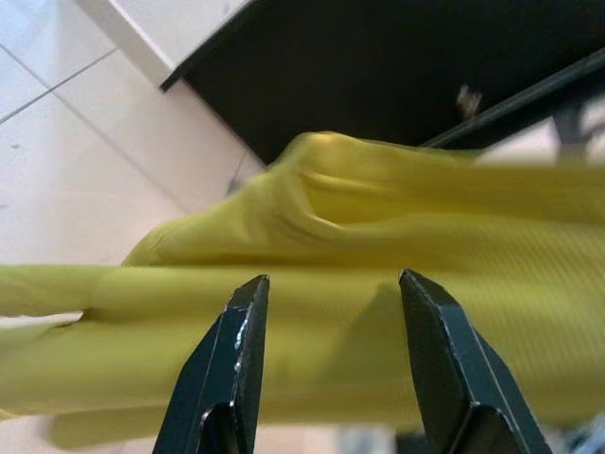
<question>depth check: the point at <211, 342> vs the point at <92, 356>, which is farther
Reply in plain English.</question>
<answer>I think the point at <92, 356>.</answer>
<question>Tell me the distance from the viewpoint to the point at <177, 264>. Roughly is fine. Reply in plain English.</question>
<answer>I'd say 15 cm.</answer>
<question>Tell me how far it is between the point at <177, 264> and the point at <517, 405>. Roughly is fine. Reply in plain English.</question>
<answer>My estimate is 12 cm.</answer>
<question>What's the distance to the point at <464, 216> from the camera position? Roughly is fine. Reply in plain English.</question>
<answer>Roughly 11 cm from the viewpoint.</answer>
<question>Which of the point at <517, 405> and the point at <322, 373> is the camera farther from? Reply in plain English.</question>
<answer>Looks like the point at <322, 373>.</answer>
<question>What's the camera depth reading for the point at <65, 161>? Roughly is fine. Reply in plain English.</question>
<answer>Roughly 80 cm from the viewpoint.</answer>
